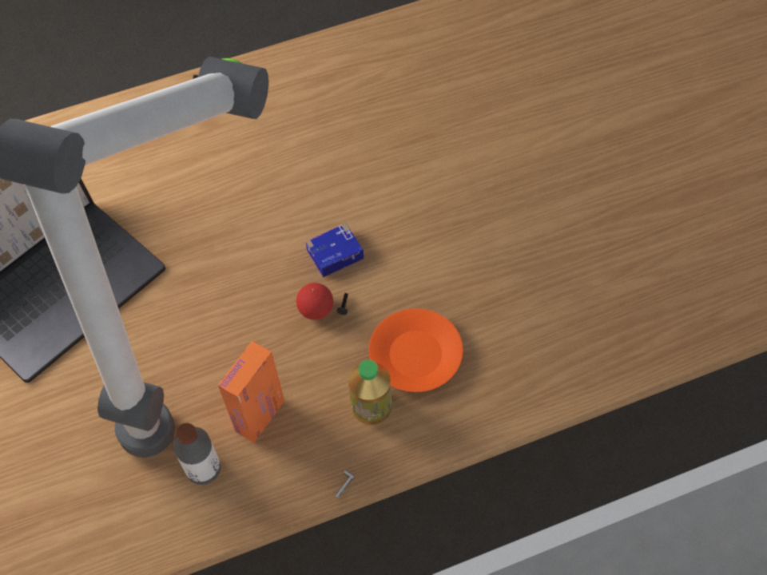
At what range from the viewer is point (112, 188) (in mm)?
2014

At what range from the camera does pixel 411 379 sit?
1777 mm

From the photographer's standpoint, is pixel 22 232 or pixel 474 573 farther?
pixel 22 232

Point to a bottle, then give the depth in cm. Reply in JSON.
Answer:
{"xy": [196, 454], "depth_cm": 160.7}

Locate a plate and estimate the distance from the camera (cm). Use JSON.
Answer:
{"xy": [417, 349], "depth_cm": 181.0}

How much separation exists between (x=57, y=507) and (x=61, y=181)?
704mm

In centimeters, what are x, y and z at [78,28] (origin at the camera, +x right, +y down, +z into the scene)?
(-90.3, -76.8, 309.9)

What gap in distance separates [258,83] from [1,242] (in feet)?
2.31

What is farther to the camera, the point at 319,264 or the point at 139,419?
the point at 319,264

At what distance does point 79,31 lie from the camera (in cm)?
309.2

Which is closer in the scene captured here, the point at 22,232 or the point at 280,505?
the point at 280,505

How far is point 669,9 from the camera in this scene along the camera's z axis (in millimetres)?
2216

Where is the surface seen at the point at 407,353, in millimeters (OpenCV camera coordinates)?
(41, 114, 1807)

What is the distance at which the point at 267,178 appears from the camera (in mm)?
2016

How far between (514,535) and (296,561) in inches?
18.70

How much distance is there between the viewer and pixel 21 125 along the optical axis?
3.903ft

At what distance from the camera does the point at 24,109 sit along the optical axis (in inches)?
115.79

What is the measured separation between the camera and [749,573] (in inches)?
65.71

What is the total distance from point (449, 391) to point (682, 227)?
21.62 inches
